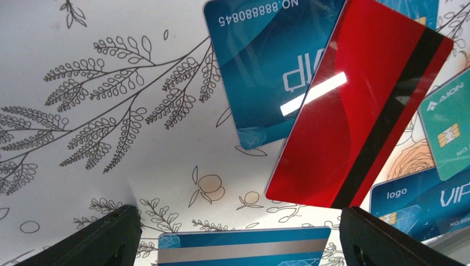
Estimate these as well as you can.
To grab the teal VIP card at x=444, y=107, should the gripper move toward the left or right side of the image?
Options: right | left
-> right
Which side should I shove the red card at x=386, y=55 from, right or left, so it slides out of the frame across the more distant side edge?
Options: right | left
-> right
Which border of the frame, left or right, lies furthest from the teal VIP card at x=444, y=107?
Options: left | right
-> left
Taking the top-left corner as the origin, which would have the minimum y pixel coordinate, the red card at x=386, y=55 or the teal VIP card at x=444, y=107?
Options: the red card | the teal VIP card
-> the red card
